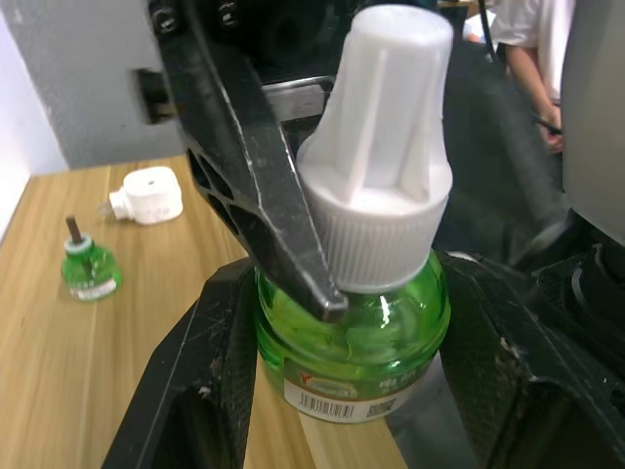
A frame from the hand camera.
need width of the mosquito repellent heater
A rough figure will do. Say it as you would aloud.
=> Seven centimetres.
